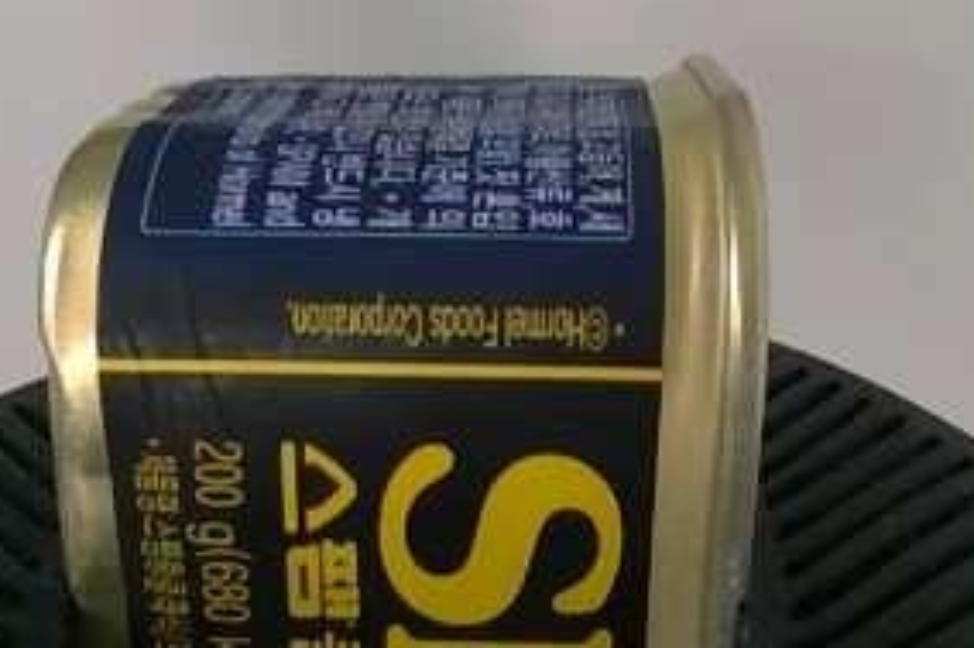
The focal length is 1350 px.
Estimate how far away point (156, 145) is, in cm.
9.2
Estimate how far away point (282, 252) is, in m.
0.087
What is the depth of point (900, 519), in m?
0.094
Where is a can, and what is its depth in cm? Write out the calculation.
Position in the image: (389, 615)
Endpoints: (84, 612), (735, 612)
Size in pixels = 735 - 84 = 651 px
True size: about 4.4 cm
Depth = focal length * true size / size in pixels = 1350 * 4.4 / 651 = 9.1 cm
